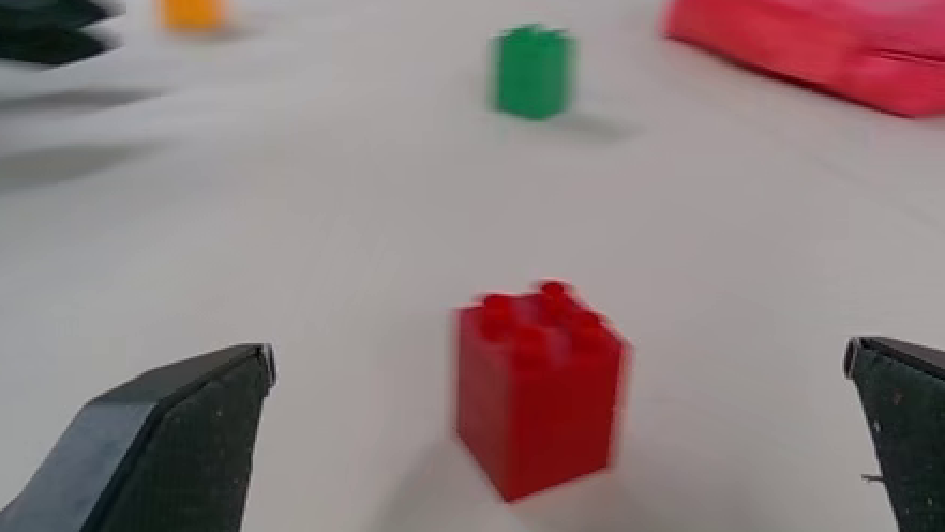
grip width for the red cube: 41 mm
